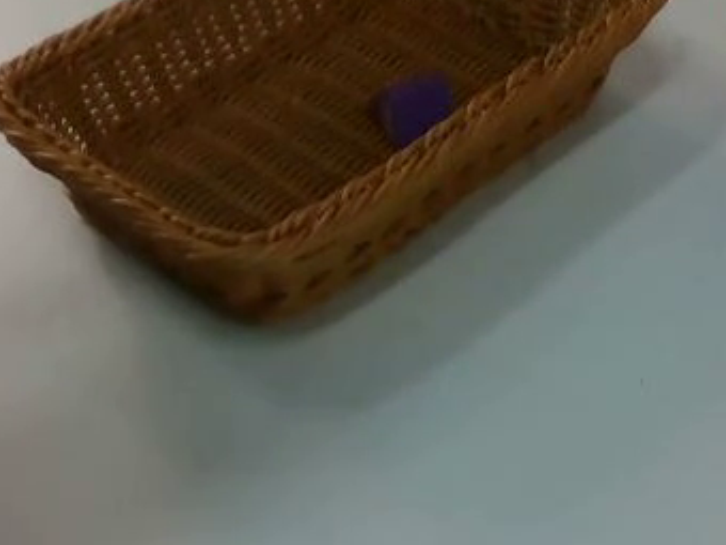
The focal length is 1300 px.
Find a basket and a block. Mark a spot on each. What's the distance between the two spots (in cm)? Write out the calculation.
Basket: at (445, 146), depth ≈ 54.8 cm
Block: at (411, 105), depth ≈ 61.6 cm
Gap in the image plane ≈ 3.6 cm
Depth gap = 61.6 - 54.8 = 6.8 cm
Distance = √(gap in the image plane² + depth gap²) = √(3.6² + 6.8²) = 7.7 cm
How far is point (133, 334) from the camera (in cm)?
56.3
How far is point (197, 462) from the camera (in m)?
0.512
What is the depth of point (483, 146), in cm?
58.2
